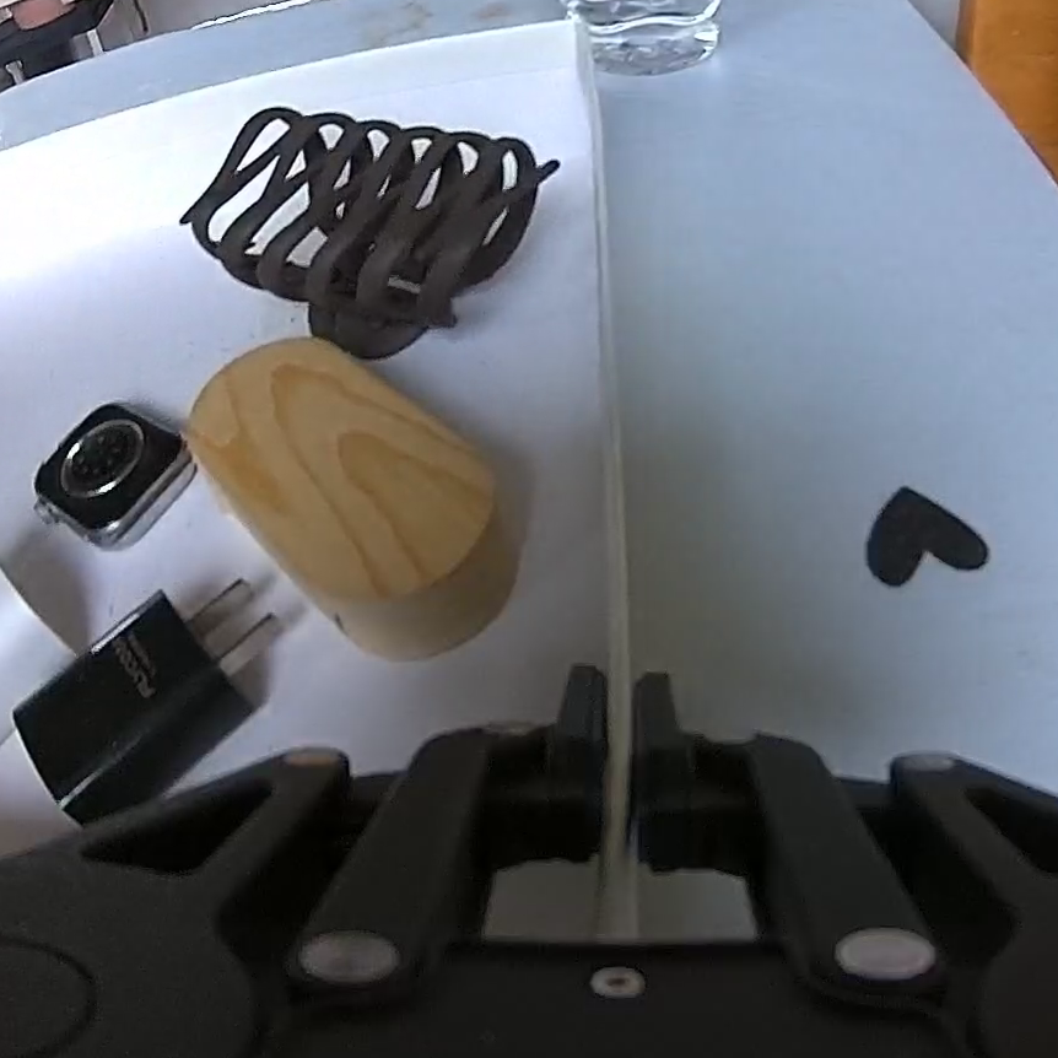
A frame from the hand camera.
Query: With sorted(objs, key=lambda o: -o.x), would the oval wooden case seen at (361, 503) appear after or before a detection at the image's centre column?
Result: after
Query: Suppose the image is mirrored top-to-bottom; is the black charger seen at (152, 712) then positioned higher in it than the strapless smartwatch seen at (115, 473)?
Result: yes
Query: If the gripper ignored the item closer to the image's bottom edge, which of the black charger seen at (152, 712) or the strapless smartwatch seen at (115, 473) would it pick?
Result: the strapless smartwatch
